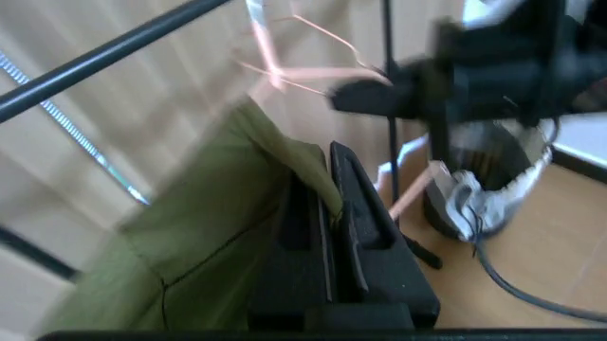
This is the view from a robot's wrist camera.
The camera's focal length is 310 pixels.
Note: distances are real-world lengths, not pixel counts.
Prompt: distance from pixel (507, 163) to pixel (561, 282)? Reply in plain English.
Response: A string stretched from pixel (507, 163) to pixel (561, 282) would measure 17.4 inches.

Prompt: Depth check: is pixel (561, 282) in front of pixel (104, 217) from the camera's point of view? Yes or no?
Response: no

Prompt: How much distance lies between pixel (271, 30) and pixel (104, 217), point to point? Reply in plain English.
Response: Taking depth into account, pixel (271, 30) and pixel (104, 217) are 23.8 inches apart.

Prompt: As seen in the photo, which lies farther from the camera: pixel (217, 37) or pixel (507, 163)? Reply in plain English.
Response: Of the two, pixel (217, 37) and pixel (507, 163), the farther is pixel (507, 163).

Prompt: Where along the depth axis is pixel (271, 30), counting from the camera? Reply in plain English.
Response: Along the camera's viewing axis, pixel (271, 30) is 30.0 inches out.

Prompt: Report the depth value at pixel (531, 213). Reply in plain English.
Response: The distance from the camera to pixel (531, 213) is 47.7 inches.

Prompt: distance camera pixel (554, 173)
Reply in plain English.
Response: Along the camera's viewing axis, pixel (554, 173) is 51.0 inches out.

